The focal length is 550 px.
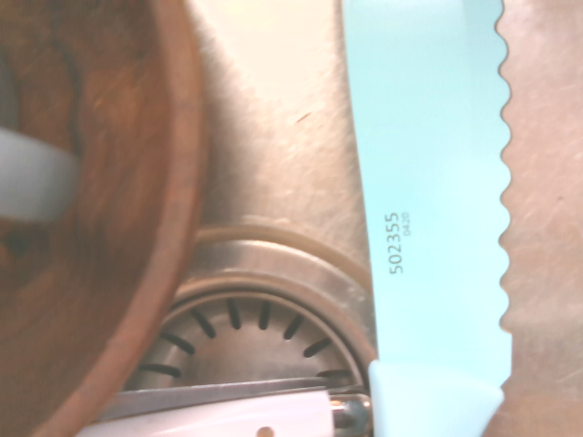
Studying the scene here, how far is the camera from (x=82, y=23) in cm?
13.8

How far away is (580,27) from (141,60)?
11.3 centimetres

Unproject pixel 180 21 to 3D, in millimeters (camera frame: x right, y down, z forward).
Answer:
(-21, -38, 105)

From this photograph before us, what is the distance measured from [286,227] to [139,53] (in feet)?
0.19

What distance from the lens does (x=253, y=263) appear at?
0.16 meters

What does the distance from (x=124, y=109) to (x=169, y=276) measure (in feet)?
0.17

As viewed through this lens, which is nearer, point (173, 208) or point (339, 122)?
point (173, 208)

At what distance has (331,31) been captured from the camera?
0.15m

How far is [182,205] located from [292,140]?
5.5 centimetres

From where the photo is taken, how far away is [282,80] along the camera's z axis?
0.15 meters

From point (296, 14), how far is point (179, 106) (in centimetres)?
6.0

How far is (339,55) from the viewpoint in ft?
0.49

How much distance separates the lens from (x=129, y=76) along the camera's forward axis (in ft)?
0.44

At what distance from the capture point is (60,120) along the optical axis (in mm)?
145

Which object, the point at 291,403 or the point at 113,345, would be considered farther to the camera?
the point at 291,403

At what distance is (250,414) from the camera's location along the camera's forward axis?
15.0 cm

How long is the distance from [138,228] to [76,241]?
0.084 ft

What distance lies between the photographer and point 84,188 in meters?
0.14

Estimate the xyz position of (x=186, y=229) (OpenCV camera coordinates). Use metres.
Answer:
(-0.020, 0.002, 0.107)

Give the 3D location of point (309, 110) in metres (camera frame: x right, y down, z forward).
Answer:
(0.005, -0.030, 0.153)

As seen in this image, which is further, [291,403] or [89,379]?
[291,403]
